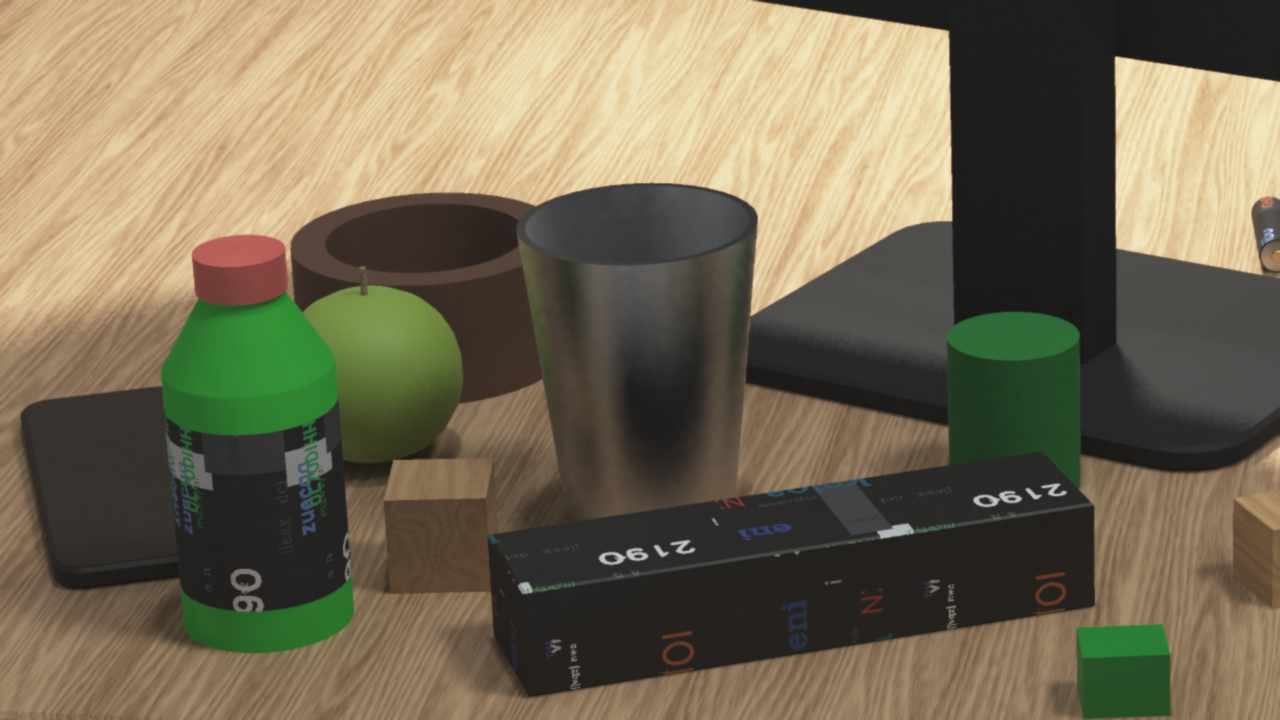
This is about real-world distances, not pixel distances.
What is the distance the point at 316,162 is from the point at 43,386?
26.4 cm

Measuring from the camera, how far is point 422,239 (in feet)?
5.396

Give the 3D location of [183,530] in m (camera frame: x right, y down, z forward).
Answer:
(-0.148, 0.055, 1.381)

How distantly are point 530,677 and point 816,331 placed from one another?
30.0 cm

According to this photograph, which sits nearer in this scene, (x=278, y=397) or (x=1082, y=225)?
(x=278, y=397)

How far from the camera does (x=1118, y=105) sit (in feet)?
6.117

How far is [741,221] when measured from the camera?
143.8cm

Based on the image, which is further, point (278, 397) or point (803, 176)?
point (803, 176)

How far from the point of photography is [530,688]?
4.404 feet

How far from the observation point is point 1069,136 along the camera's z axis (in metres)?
1.528

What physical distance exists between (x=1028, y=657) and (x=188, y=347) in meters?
0.286

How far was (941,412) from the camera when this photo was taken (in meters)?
1.533

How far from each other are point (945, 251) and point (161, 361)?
1.018 feet

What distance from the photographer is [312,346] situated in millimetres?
1366

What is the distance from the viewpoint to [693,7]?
2030mm

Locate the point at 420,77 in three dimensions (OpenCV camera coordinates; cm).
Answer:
(-10.1, -12.9, 194.7)

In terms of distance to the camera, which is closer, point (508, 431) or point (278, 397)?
point (278, 397)
